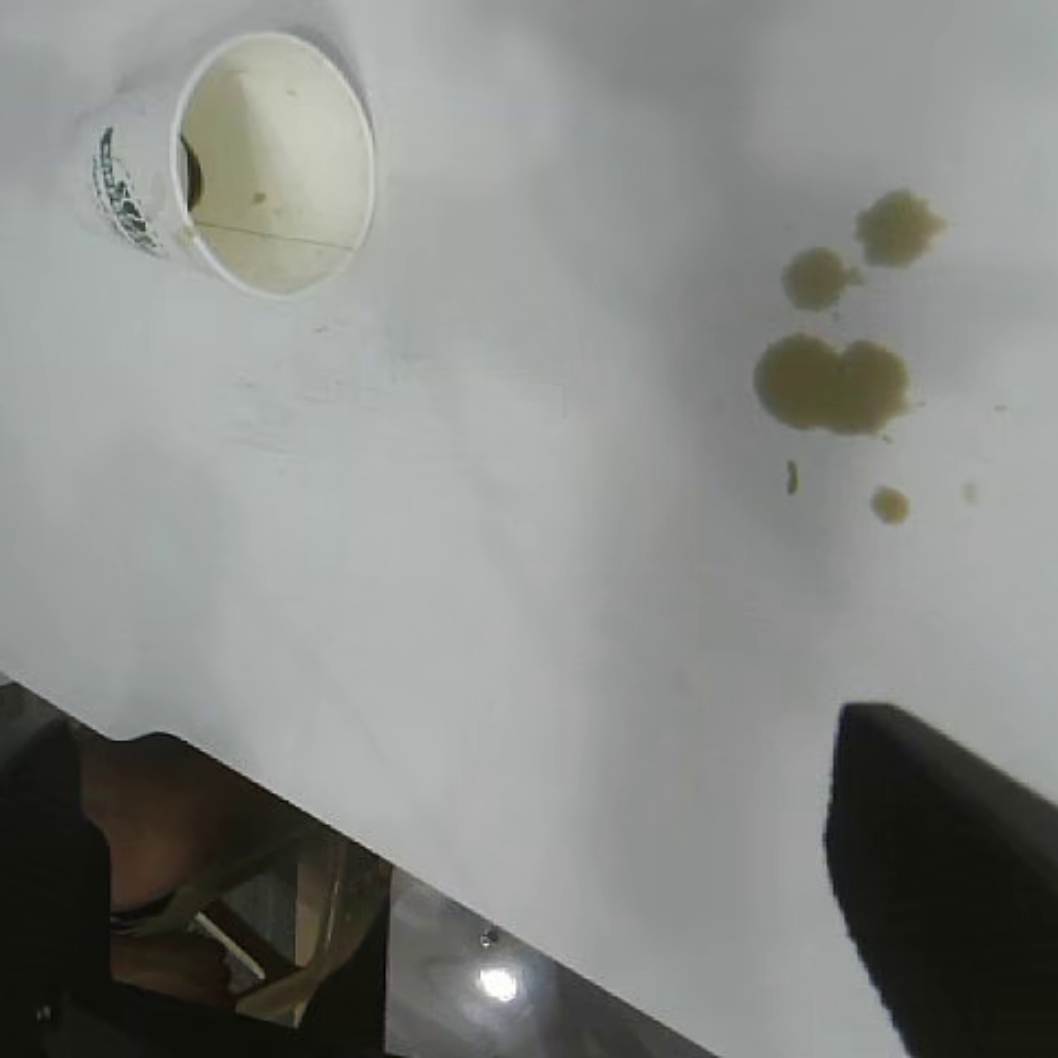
- Not the length, the width: how wide is the stain at (812, 386) in centimetres? Tell me briefly.
- Something like 2.1 cm.
- Can you tell me whether the cup at (254, 120) or the stain at (812, 386) is closer to the camera? Tell me briefly.
- The stain, I think.
- I need the length of the stain at (812, 386). (in centimetres) Answer in a sentence.
- I'd put the stain at (812, 386) at 4.1 cm.
